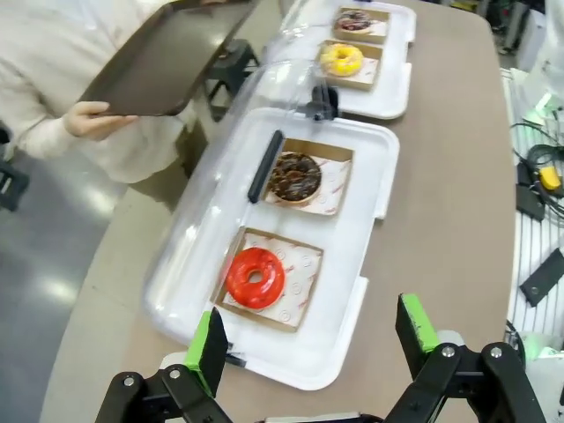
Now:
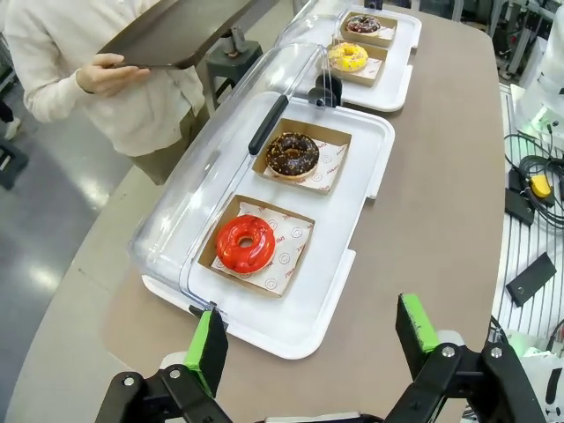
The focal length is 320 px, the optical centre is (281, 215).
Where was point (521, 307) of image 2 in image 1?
[535, 307]
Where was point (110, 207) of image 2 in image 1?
[117, 219]
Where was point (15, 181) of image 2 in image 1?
[18, 203]
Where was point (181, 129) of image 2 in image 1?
[176, 148]
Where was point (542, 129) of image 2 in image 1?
[547, 115]
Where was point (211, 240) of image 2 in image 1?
[219, 276]
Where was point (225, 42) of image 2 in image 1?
hidden
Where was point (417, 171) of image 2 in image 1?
[424, 182]
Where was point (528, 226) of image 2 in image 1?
[539, 222]
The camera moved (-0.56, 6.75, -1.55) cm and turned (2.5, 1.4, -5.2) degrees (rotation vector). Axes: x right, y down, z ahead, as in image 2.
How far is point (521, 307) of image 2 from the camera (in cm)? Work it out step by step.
In image 1: (535, 307)
Lens distortion: too large to triangulate
Depth ~ 52.5 cm
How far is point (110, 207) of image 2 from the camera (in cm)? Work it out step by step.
In image 1: (117, 219)
Lens distortion: too large to triangulate
Depth ~ 164.4 cm
